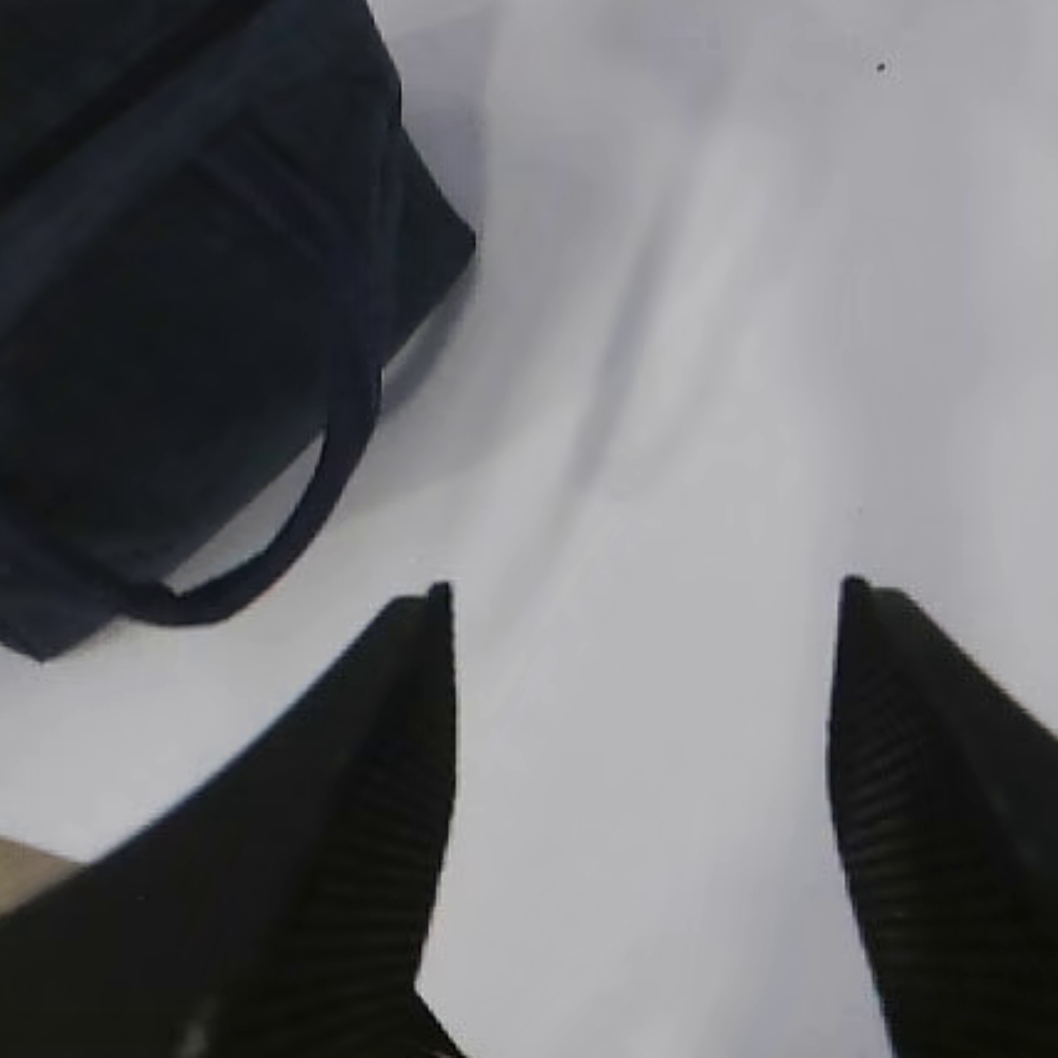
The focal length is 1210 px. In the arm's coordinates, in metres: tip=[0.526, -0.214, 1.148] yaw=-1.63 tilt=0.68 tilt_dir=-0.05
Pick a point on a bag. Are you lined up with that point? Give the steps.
Bag: pixel (157, 229)
Spot straight below the gripper: (629, 721)
Offset right in the image ≈ -0.128 m
Offset up in the image ≈ 0.131 m
Image right, in the arm's axes = (cos(yaw), sin(yaw)) = (cos(-1.63), sin(-1.63)) = (-0.059, -0.998)
Image up, in the arm's axes = (-sin(yaw), cos(yaw)) = (0.998, -0.059)
Move = offset right × image right + offset up × image up = -0.128 × (-0.059, -0.998) + 0.131 × (0.998, -0.059) = (0.138, 0.120) m
New position = tip + move = (0.526, -0.214) + (0.138, 0.120) = (0.664, -0.094) m
Distance to move = √(0.138² + 0.120²) = 0.183 m
Lined up (within 0.02 m)? 0.183 ≥ 0.02, so no
